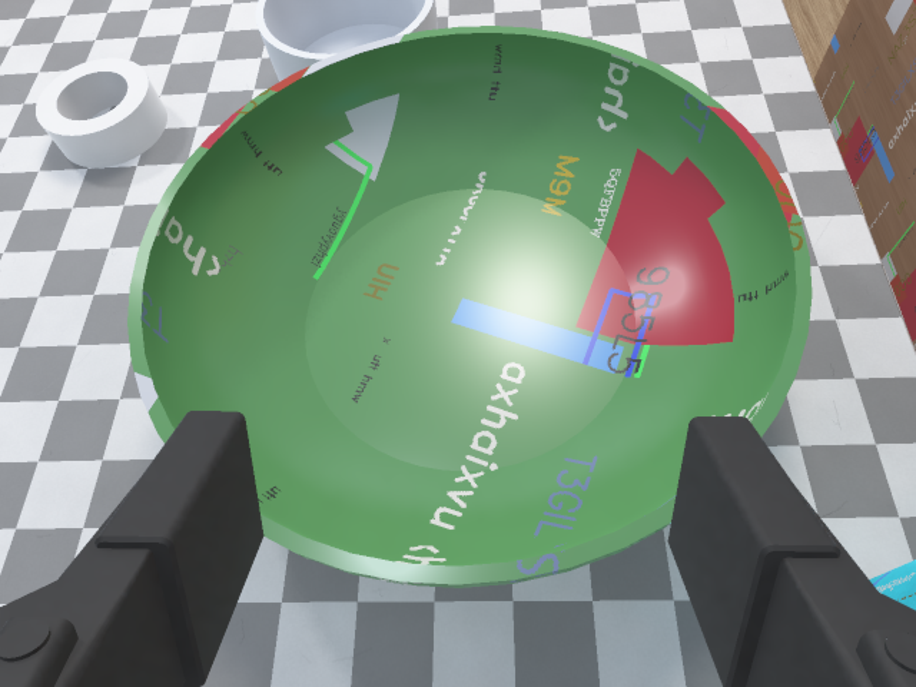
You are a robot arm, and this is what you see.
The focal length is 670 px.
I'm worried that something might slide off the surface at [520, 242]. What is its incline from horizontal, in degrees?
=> Around 0 deg
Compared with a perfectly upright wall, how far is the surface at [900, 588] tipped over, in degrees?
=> Around 0 deg
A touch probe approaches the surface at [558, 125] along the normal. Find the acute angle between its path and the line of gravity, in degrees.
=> Around 41 deg
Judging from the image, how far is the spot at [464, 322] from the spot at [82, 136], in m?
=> Around 0.19 m
